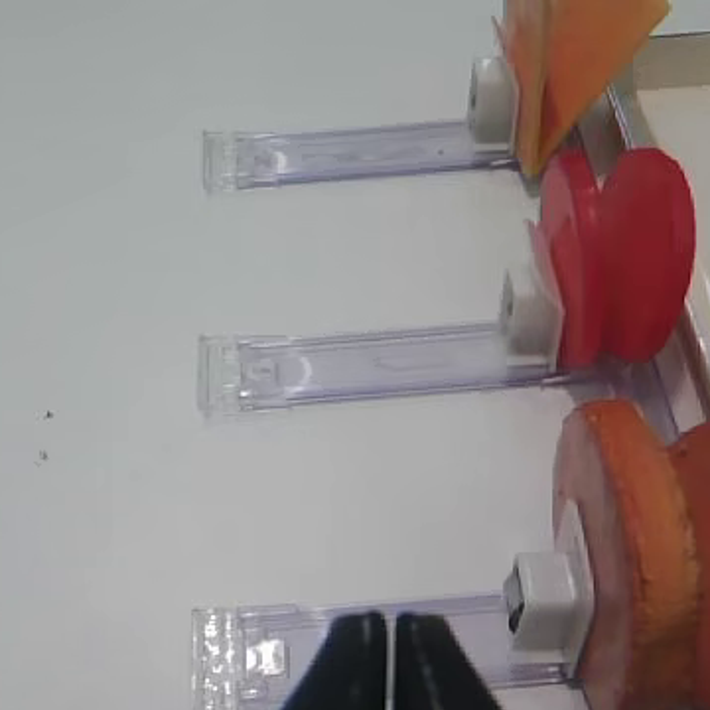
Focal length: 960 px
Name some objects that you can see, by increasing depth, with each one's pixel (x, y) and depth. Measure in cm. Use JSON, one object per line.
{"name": "red round toy", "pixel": [622, 253], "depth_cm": 34.9}
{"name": "clear plastic strip", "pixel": [235, 375], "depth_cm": 40.8}
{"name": "orange triangular toy", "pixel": [563, 56], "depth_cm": 42.7}
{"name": "clear plastic strip", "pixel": [231, 160], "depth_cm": 48.7}

